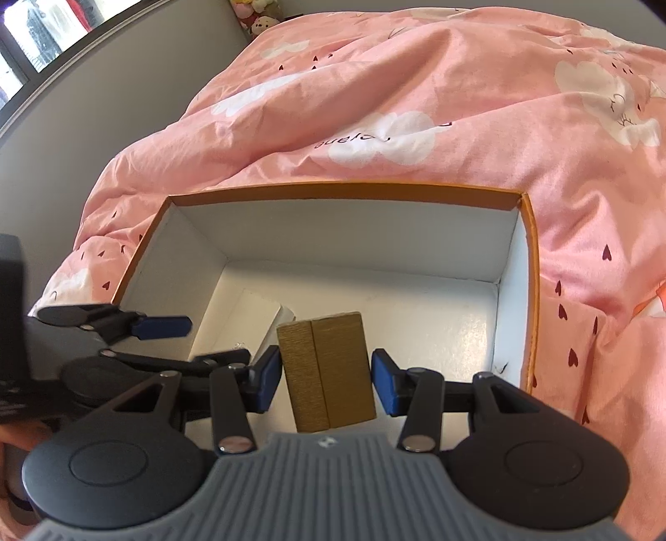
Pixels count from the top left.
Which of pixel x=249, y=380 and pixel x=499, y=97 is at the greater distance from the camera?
Pixel x=499, y=97.
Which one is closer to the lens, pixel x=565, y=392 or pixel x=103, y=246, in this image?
Pixel x=565, y=392.
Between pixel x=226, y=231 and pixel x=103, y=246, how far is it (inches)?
9.8 inches.
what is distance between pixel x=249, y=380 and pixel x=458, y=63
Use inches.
14.7 inches.
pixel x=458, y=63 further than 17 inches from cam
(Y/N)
N.
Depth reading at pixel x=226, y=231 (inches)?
11.4 inches.
